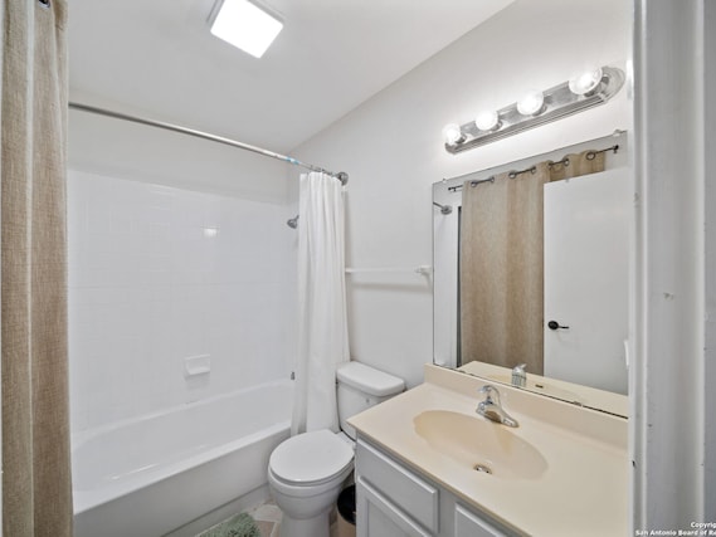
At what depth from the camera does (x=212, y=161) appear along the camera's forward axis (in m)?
1.96

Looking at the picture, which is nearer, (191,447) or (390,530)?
(390,530)

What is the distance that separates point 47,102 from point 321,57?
3.58 ft

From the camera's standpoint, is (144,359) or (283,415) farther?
(283,415)

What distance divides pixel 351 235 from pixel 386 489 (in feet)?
4.29

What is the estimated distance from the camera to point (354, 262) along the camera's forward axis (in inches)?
68.8

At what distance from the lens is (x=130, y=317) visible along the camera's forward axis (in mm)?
1624

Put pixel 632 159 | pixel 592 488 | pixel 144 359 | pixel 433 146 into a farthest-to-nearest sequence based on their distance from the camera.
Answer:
pixel 144 359 → pixel 433 146 → pixel 592 488 → pixel 632 159

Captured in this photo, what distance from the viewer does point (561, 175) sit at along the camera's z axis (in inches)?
39.0

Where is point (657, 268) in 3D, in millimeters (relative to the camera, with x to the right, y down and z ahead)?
(333, 1, 325)

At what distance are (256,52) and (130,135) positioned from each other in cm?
110

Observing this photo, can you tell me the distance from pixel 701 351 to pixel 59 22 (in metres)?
1.47

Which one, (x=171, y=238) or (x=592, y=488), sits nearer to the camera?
(x=592, y=488)

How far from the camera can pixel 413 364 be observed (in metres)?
1.41

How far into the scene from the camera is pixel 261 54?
1239 mm

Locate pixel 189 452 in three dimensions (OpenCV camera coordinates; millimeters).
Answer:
(-1142, 1237, 1719)

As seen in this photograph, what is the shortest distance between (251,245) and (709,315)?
89.1 inches

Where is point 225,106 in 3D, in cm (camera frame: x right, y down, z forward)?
(-85, -103, 166)

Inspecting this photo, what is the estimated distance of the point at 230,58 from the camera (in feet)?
4.18

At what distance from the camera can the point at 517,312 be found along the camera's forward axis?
108 cm

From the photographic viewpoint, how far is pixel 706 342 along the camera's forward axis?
304mm

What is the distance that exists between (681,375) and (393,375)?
1.28 meters

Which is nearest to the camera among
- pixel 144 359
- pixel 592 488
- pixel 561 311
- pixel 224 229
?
pixel 592 488
